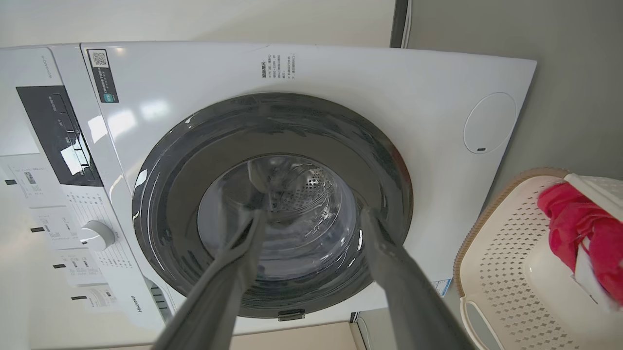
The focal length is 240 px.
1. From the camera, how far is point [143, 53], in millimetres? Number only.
297
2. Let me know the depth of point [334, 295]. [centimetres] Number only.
52.4
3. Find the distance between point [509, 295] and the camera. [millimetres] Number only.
404
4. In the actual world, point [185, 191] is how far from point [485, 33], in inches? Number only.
25.9
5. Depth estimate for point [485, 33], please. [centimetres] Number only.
48.2
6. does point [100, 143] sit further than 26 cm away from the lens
Yes
